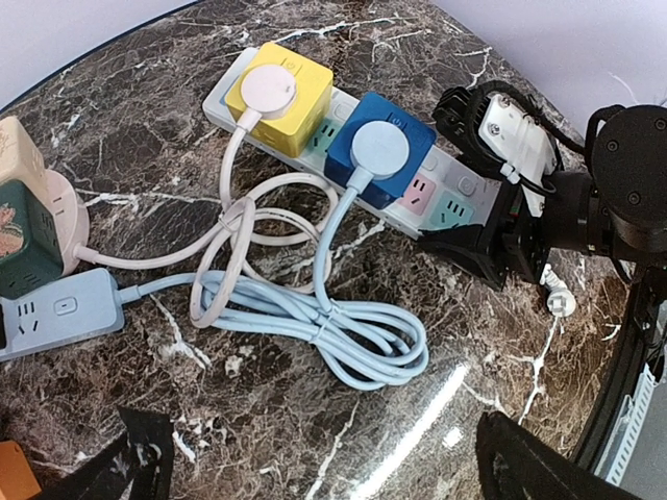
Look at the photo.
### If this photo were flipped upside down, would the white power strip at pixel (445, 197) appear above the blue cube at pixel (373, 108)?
yes

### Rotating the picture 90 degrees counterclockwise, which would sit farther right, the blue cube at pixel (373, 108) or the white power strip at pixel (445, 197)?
the white power strip

